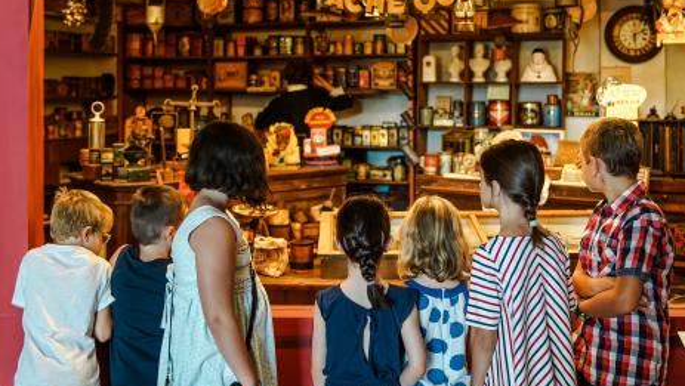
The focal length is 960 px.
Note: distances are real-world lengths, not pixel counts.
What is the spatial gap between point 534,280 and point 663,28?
513 centimetres

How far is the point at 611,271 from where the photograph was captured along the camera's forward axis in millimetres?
2814

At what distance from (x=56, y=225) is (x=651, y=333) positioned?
1923 millimetres

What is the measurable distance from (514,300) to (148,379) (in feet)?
4.02

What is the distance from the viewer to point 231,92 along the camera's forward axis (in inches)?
437

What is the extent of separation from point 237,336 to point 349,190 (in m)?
7.99

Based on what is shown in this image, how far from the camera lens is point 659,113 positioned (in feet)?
30.7

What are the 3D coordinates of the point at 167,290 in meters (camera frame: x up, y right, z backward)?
(-0.28, -0.50, -2.77)

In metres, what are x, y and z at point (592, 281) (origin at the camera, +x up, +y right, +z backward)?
(-0.27, 0.75, -2.88)

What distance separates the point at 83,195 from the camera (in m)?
3.29

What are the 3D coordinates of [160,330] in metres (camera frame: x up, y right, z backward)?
(-0.45, -0.59, -3.13)

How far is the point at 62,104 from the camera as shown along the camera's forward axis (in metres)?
11.0

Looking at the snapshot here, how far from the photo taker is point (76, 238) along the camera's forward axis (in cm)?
319

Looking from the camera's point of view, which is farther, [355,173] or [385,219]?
[355,173]

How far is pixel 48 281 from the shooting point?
3.13m

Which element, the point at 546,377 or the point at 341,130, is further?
the point at 341,130

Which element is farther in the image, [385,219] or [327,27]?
[327,27]

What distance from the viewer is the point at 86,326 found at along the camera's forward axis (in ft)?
10.3

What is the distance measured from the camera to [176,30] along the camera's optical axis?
36.0 ft

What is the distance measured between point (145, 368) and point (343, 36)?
7900mm

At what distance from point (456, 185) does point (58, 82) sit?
476 centimetres
